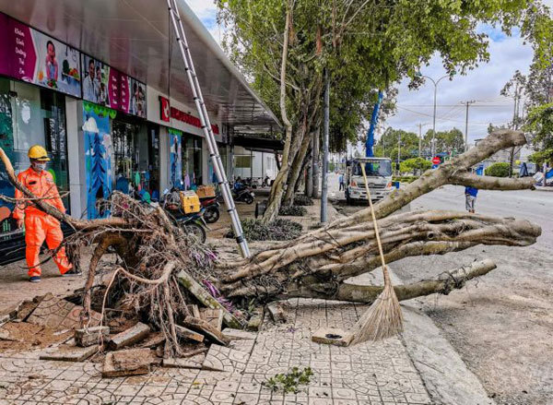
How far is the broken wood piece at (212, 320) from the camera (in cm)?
394.5
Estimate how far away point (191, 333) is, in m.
3.635
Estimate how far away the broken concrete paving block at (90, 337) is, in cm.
357.0
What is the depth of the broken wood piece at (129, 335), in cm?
357.9
